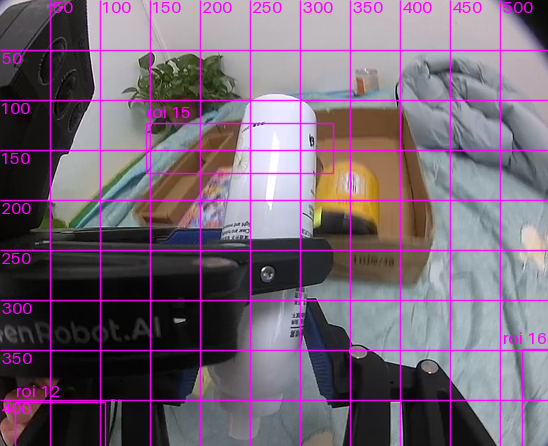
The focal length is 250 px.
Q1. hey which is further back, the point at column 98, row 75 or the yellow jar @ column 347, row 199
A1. the point at column 98, row 75

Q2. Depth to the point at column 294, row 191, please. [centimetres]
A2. 11.4 cm

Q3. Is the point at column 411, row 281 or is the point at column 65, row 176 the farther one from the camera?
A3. the point at column 65, row 176

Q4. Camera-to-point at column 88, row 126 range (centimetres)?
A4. 71.2 cm

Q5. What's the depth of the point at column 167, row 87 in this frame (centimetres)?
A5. 83.0 cm

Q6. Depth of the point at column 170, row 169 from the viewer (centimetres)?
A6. 48.1 cm

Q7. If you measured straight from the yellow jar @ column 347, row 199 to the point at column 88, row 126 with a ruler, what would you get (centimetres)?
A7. 97.4 cm

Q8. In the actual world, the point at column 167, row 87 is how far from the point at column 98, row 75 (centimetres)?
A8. 31.4 cm

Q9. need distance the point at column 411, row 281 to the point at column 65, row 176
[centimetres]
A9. 103.6 cm

